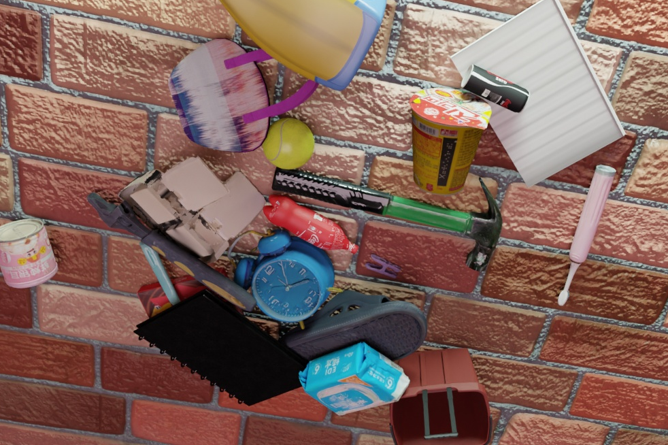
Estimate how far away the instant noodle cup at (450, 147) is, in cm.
78.6
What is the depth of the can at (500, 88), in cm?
77.0
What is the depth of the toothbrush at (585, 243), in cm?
87.7
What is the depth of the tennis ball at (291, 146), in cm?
79.3
